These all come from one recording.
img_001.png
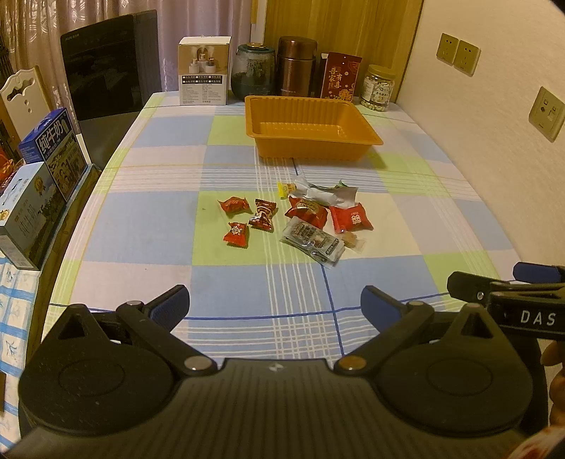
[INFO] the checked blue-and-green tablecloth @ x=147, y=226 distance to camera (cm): 36.3
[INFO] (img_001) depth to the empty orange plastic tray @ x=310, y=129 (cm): 60.6
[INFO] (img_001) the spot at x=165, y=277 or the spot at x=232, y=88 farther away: spot at x=232, y=88
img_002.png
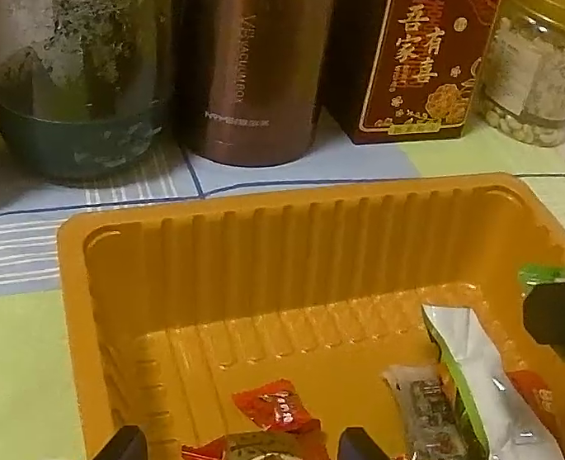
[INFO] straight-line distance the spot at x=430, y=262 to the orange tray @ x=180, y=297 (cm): 15.0
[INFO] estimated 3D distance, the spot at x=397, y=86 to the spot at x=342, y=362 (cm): 22.9
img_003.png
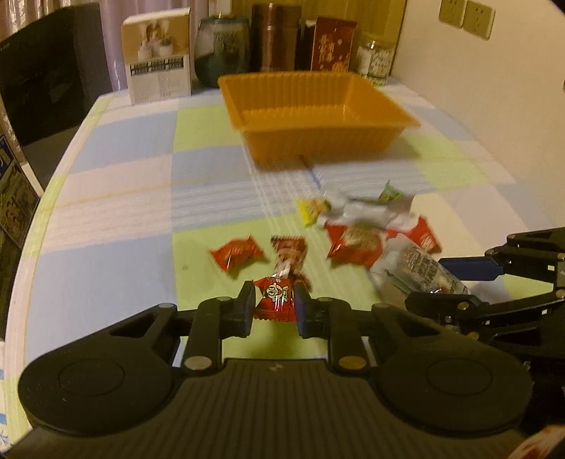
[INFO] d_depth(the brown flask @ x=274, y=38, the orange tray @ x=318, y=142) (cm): 13.6
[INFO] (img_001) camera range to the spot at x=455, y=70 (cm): 51.0
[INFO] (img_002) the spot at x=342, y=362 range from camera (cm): 31.7
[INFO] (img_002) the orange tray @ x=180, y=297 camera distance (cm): 31.0
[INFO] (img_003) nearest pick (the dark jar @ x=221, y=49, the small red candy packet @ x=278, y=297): small red candy packet
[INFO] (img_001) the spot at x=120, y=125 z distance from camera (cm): 82.8
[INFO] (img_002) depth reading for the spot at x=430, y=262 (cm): 35.9
